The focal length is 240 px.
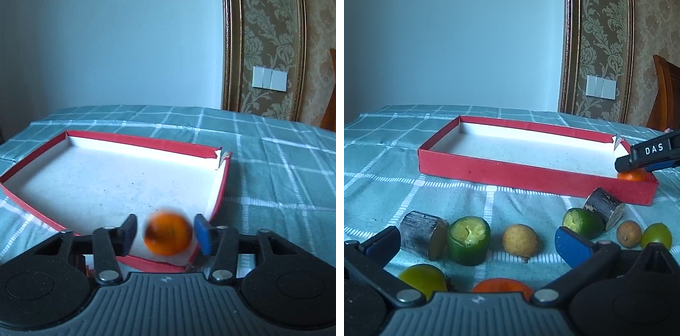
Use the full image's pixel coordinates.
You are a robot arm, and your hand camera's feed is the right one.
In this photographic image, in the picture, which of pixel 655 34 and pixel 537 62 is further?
pixel 655 34

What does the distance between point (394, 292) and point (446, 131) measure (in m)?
0.341

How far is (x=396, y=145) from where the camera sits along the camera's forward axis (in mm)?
370

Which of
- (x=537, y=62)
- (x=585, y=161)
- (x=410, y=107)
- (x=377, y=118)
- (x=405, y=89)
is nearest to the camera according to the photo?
(x=585, y=161)

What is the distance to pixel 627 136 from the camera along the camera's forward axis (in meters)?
0.589

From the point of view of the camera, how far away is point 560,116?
687 mm

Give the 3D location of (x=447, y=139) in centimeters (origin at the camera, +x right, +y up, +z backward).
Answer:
(-10.8, 4.8, -38.3)

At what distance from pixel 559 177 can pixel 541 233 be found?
0.077m

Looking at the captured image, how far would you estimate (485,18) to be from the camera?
778 millimetres

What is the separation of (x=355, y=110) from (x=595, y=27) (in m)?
1.061

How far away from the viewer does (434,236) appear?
0.509ft

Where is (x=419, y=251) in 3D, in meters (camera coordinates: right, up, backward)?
(-0.065, -0.060, -0.152)

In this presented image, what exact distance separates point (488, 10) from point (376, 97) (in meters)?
0.559

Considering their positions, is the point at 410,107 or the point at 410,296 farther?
the point at 410,107

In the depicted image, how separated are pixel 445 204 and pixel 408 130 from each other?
11.17 inches

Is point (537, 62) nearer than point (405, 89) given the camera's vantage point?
No

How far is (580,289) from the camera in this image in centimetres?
6.8

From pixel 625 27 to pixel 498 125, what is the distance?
0.938 m

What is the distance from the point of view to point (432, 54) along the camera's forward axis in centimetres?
78.0

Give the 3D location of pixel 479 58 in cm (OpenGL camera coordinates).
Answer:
(-11.5, 42.7, -84.1)

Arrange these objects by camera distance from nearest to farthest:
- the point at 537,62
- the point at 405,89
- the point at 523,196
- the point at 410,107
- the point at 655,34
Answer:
the point at 523,196 → the point at 410,107 → the point at 405,89 → the point at 537,62 → the point at 655,34

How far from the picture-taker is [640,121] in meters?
1.186

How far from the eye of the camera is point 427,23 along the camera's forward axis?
0.723 m
